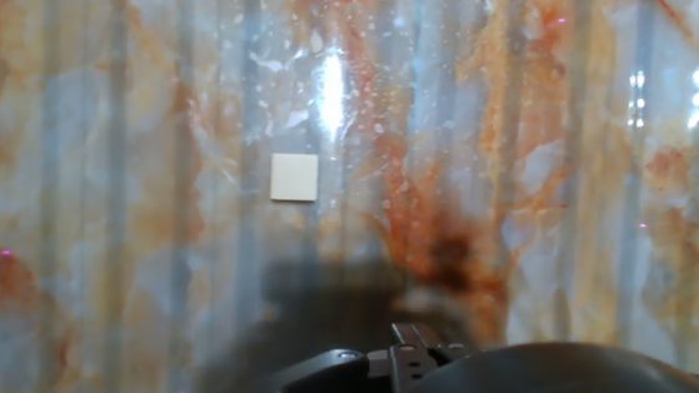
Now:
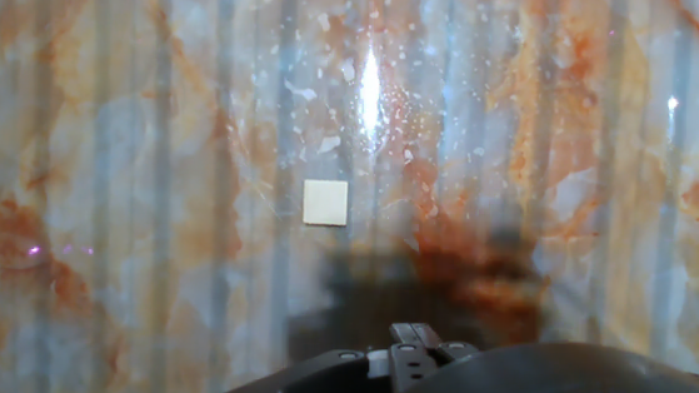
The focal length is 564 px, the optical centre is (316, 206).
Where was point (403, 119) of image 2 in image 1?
[373, 92]
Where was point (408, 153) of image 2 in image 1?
[378, 127]
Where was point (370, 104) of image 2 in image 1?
[339, 76]
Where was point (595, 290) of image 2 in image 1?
[566, 264]
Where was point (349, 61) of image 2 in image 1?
[317, 32]
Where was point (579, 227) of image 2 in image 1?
[548, 199]
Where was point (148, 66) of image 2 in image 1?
[100, 36]
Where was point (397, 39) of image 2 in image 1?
[366, 9]
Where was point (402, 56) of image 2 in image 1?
[371, 27]
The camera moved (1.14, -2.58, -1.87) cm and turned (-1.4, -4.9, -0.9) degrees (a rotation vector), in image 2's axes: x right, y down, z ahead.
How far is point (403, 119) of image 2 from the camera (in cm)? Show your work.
Match in image 1: (373, 92)
Lens distortion: small
With the camera's turn undone = (373, 92) rotated by (1.4, 4.9, 0.9) degrees = (425, 77)
Parallax in y = 77 - 119 = -42 px
Pixels from centre = 77 - 206 = -129 px
Depth = (focal length * move down - pixels from centre * move ahead) / parallax = (564 * (-2.58) - (-129) * (-1.87)) / (-42) = (-1455.12 - 241.23) / (-42) = -1696.35 / (-42) = 40.4 cm
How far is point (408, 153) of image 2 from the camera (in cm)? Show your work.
Match in image 1: (378, 127)
Lens distortion: small
With the camera's turn undone = (378, 127) rotated by (1.4, 4.9, 0.9) degrees = (429, 113)
Parallax in y = 113 - 153 = -40 px
Pixels from centre = 113 - 206 = -93 px
Depth = (focal length * move down - pixels from centre * move ahead) / parallax = (564 * (-2.58) - (-93) * (-1.87)) / (-40) = (-1455.12 - 173.91) / (-40) = -1629.03 / (-40) = 40.7 cm
